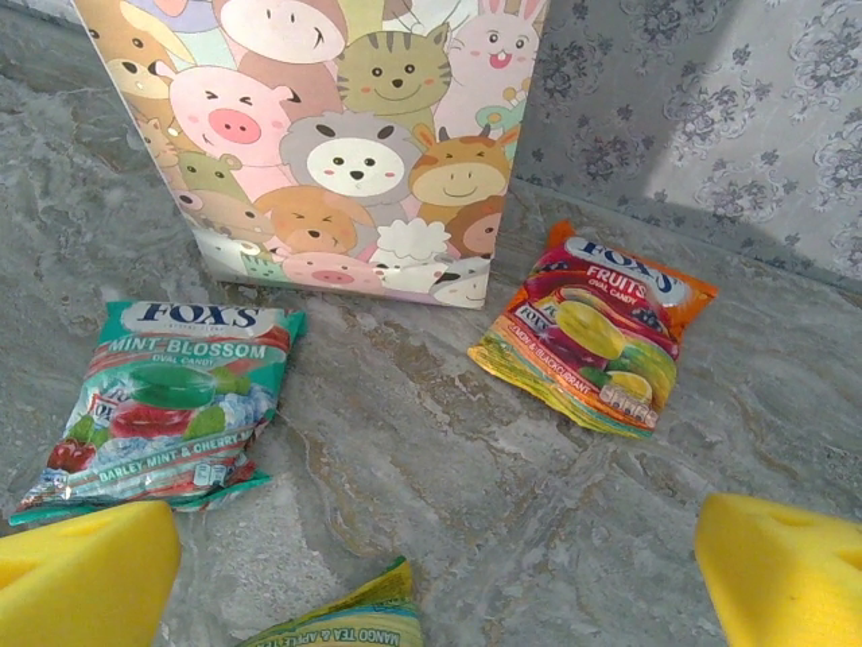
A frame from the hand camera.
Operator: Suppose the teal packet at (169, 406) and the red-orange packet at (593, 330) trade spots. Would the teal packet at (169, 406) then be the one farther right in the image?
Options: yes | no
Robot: yes
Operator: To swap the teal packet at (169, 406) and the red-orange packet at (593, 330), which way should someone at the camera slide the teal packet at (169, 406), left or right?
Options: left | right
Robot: right
